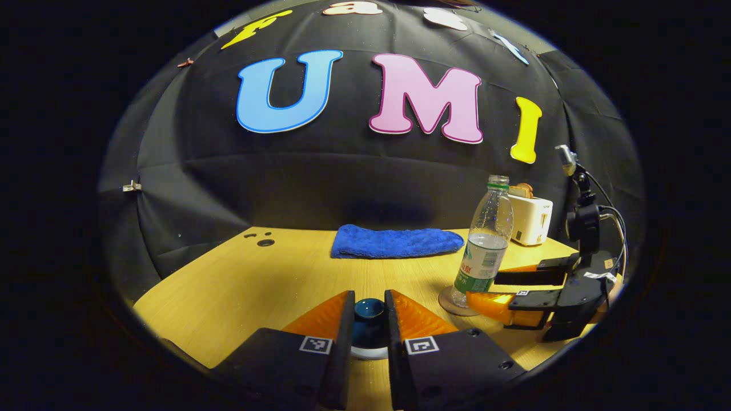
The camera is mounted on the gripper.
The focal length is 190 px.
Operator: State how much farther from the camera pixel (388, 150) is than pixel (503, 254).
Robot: 277 millimeters
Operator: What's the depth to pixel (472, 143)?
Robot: 434 millimeters
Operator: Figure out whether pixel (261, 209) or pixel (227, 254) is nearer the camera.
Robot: Pixel (227, 254)
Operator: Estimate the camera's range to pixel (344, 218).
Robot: 545 millimeters
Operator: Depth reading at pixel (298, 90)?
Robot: 370 millimeters
